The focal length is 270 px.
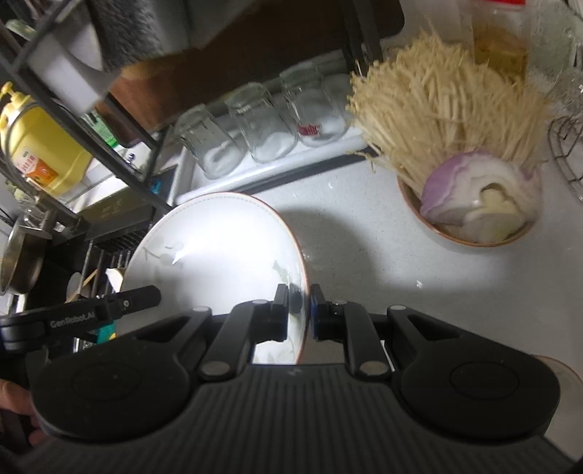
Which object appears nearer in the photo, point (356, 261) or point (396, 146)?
point (396, 146)

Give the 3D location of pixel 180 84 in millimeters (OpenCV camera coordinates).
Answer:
(-138, -169, 272)

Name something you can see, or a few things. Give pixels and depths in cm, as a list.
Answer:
- cut onion [455,190]: 13.2 cm
- bowl [470,237]: 14.4 cm

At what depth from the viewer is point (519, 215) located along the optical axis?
118 mm

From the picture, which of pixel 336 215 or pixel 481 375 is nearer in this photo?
pixel 481 375

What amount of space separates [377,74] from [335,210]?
5.43 inches

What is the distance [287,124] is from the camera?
0.31 meters

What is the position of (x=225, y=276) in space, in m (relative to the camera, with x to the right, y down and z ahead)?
(-0.055, 0.040, 0.205)

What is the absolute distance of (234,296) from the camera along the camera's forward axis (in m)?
0.20

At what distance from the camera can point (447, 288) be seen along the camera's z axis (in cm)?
19.2

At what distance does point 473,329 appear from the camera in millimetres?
169

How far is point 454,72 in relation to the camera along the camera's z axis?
14.6 centimetres

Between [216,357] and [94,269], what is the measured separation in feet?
1.82

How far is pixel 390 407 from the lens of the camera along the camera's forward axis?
0.138 ft

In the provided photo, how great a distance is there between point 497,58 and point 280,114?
0.28 metres

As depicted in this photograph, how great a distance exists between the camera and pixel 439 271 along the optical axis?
20.1cm

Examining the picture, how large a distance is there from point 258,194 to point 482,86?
0.842 feet

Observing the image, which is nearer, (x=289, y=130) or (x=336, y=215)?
(x=336, y=215)
